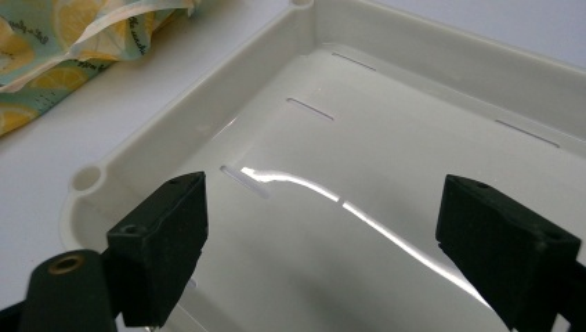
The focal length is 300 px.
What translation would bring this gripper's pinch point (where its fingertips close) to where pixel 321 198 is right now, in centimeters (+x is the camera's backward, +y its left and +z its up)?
(-4.7, -0.6, -1.1)

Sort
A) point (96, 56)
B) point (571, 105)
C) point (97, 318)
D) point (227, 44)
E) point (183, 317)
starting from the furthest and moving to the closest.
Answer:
point (227, 44) → point (96, 56) → point (571, 105) → point (183, 317) → point (97, 318)

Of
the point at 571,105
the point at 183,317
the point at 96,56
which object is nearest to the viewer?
the point at 183,317

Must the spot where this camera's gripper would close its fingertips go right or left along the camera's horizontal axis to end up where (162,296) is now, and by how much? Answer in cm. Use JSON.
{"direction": "left", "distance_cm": 3.8}

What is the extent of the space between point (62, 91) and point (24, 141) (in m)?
0.041

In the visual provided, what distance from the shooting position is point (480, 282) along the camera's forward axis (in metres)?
0.080

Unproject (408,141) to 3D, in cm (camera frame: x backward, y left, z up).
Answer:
(-17.5, -6.7, 1.4)

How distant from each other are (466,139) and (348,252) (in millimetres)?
98

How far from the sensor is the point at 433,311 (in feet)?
0.425

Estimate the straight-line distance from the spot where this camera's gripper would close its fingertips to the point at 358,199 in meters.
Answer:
0.053

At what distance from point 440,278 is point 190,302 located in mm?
115

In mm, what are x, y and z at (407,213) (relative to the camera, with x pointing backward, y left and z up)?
(-153, -58, -24)

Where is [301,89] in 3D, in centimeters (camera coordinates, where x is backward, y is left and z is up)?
(-20.0, -0.6, 5.1)

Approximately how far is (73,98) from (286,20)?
0.158 metres

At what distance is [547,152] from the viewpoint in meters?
0.166

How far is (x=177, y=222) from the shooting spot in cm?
7.6

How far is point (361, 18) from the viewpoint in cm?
19.7

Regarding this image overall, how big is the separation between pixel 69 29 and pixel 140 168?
5.04 inches

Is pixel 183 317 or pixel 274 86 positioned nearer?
pixel 183 317

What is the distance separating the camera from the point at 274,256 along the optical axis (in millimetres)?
145

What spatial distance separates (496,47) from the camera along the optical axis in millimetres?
162

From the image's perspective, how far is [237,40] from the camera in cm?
23.4

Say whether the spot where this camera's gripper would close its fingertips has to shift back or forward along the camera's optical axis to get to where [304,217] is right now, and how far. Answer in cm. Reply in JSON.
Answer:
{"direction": "forward", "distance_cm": 4.2}

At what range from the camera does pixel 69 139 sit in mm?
190

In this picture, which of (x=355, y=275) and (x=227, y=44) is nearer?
(x=355, y=275)

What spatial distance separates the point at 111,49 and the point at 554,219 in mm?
268

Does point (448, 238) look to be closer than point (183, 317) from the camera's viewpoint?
Yes
